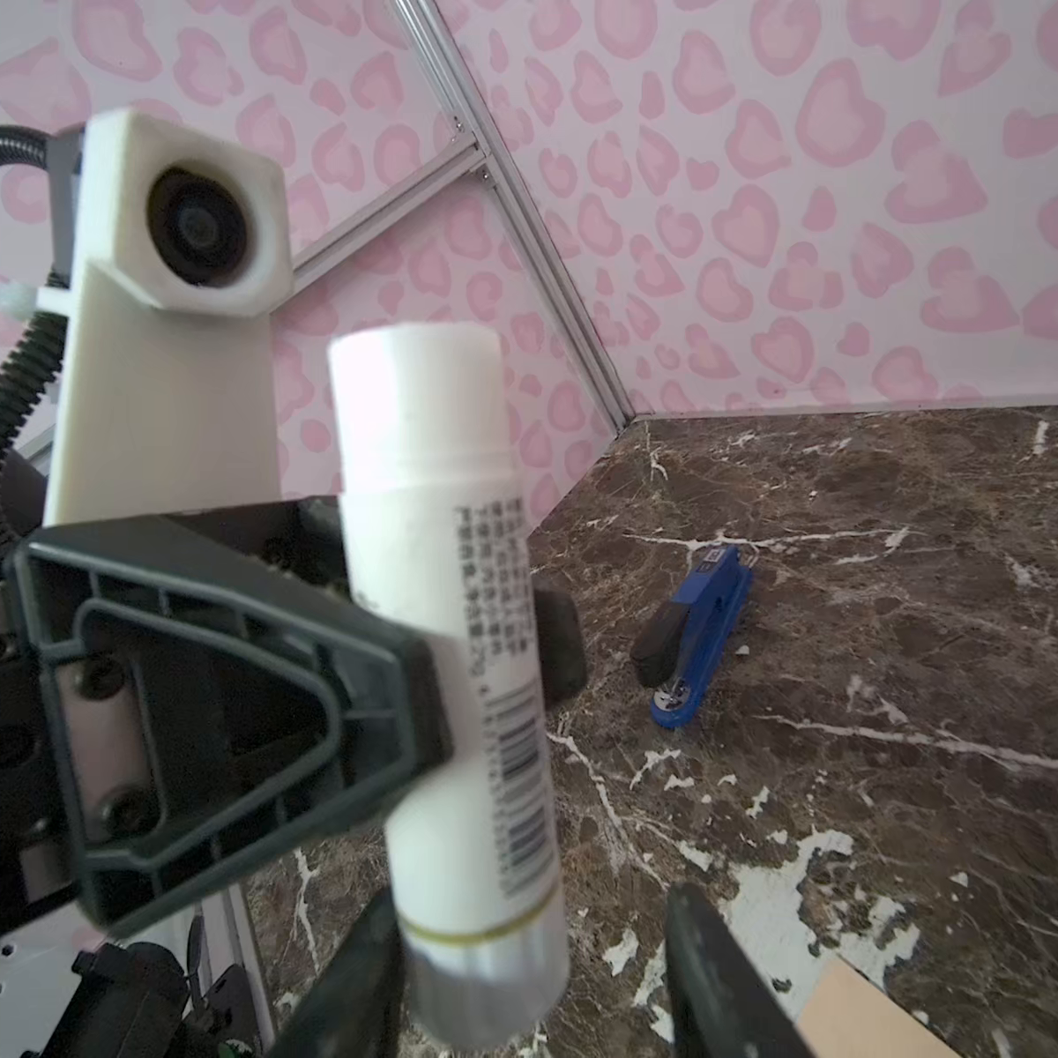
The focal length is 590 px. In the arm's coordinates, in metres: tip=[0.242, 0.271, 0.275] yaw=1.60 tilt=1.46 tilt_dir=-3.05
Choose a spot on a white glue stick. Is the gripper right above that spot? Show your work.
White glue stick: pixel (434, 490)
Where the gripper would land: (525, 869)
Gap right in the image ≈ 0.021 m, after correcting for the viewing angle (in raw pixels, the point is left of the landing spot)
Gap up in the image ≈ 0.013 m
Image right, in the arm's axes = (cos(yaw), sin(yaw)) = (cos(1.60), sin(1.60)) = (-0.029, 1.000)
Image up, in the arm's axes = (-sin(yaw), cos(yaw)) = (-1.000, -0.029)
Move = gap right × image right + gap up × image up = 0.021 × (-0.029, 1.000) + 0.013 × (-1.000, -0.029) = (-0.014, 0.021) m
New position = tip + move = (0.242, 0.271) + (-0.014, 0.021) = (0.228, 0.292) m
Length of the move = √((-0.014)² + 0.021²) = 0.025 m
Lined up (within 0.02 m)? 0.025 ≥ 0.02, so no
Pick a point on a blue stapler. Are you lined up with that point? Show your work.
Blue stapler: pixel (681, 641)
Where the gripper would land: (525, 869)
Gap right in the image ≈ -0.013 m, after correcting for the viewing angle (in raw pixels, the point is right of the landing spot)
Gap up in the image ≈ 0.267 m
Image right, in the arm's axes = (cos(yaw), sin(yaw)) = (cos(1.60), sin(1.60)) = (-0.029, 1.000)
Image up, in the arm's axes = (-sin(yaw), cos(yaw)) = (-1.000, -0.029)
Move = gap right × image right + gap up × image up = -0.013 × (-0.029, 1.000) + 0.267 × (-1.000, -0.029) = (-0.267, -0.021) m
New position = tip + move = (0.242, 0.271) + (-0.267, -0.021) = (-0.025, 0.250) m
Length of the move = √((-0.267)² + (-0.021)²) = 0.268 m
Lined up (within 0.02 m)? 0.268 ≥ 0.02, so no
